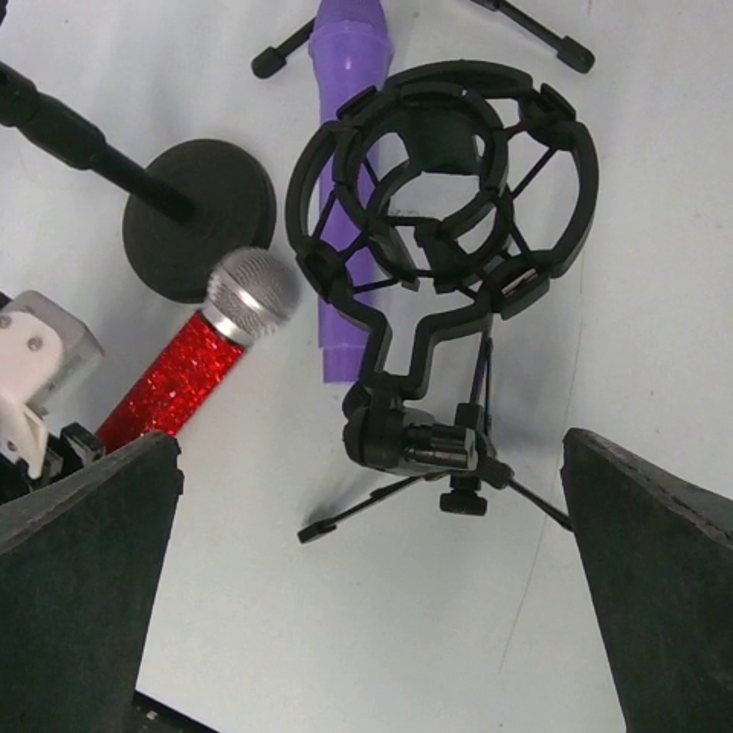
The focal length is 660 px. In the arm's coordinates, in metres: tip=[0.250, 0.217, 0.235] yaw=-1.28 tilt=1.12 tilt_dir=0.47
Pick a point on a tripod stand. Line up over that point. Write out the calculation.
Tripod stand: pixel (454, 503)
Spot straight below the gripper: (405, 453)
Offset right in the picture ≈ -0.020 m, after correcting for the viewing angle (in raw pixels, the point is right of the landing spot)
Offset up in the picture ≈ -0.013 m
Picture right, in the arm's axes = (cos(yaw), sin(yaw)) = (cos(-1.28), sin(-1.28)) = (0.287, -0.958)
Picture up, in the arm's axes = (-sin(yaw), cos(yaw)) = (0.958, 0.287)
Move = offset right × picture right + offset up × picture up = -0.020 × (0.287, -0.958) + (-0.013) × (0.958, 0.287) = (-0.018, 0.015) m
Target = tip + move = (0.250, 0.217) + (-0.018, 0.015) = (0.232, 0.232) m
Distance to move = √((-0.018)² + 0.015²) = 0.023 m
Lined up before moving (within 0.02 m)? 0.023 ≥ 0.02, so no
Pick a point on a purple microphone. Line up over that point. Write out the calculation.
Purple microphone: pixel (350, 46)
Spot straight below the gripper: (405, 453)
Offset right in the picture ≈ -0.074 m
Offset up in the picture ≈ 0.244 m
Picture right, in the arm's axes = (cos(yaw), sin(yaw)) = (cos(-1.28), sin(-1.28)) = (0.287, -0.958)
Picture up, in the arm's axes = (-sin(yaw), cos(yaw)) = (0.958, 0.287)
Move = offset right × picture right + offset up × picture up = -0.074 × (0.287, -0.958) + 0.244 × (0.958, 0.287) = (0.213, 0.141) m
Target = tip + move = (0.250, 0.217) + (0.213, 0.141) = (0.463, 0.358) m
Distance to move = √(0.213² + 0.141²) = 0.255 m
Lined up before moving (within 0.02 m)? 0.255 ≥ 0.02, so no
